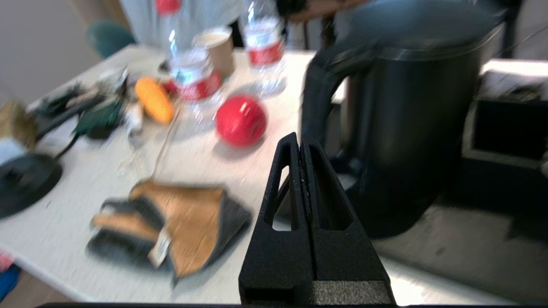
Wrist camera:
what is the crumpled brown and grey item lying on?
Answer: it's lying on the white tabletop.
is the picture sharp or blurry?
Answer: pretty blurry overall
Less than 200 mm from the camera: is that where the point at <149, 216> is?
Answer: No
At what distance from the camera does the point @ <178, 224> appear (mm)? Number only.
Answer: 320
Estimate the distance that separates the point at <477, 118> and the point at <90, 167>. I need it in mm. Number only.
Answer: 560
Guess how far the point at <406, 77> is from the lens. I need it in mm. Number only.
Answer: 237
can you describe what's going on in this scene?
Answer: a black gripper is pointing over a white table with a bunch of stuff on it. there are clear bottles, a round red object, a crumpled brown and grey item and a big dark container with a handle. more clutter sits along the left side of the table.
